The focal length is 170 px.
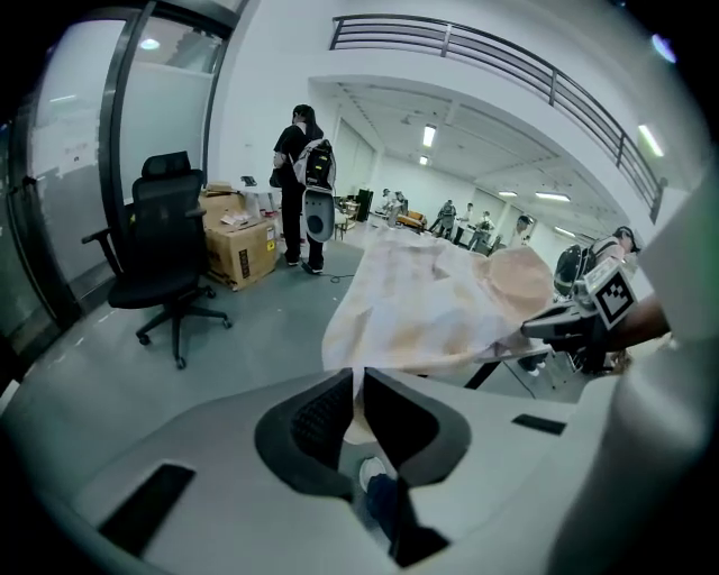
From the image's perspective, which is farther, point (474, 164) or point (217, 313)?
point (474, 164)

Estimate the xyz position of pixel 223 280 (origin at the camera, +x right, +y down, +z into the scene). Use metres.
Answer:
(-1.139, -0.051, 1.212)

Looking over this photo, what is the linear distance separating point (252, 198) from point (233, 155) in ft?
1.999

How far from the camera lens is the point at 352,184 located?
4.722m

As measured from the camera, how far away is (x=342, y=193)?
14.342 ft

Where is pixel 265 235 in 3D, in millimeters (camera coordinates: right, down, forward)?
(-780, -432, 1300)

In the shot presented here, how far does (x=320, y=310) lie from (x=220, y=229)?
99.8 centimetres

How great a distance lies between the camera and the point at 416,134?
10.569ft

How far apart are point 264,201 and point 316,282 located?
1062 millimetres

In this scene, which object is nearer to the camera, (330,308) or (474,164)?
(330,308)

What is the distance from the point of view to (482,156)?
2930 millimetres

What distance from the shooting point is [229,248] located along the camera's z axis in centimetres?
101.4

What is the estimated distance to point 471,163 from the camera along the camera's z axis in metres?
3.613

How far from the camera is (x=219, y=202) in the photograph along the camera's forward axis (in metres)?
1.121

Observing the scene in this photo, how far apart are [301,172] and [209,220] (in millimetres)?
829

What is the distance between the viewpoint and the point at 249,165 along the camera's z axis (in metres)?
1.475

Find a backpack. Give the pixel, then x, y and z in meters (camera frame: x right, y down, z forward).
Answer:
[319,169], at (-0.303, -0.930, 1.169)

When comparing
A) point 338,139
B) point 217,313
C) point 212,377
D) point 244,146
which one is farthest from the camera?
point 338,139
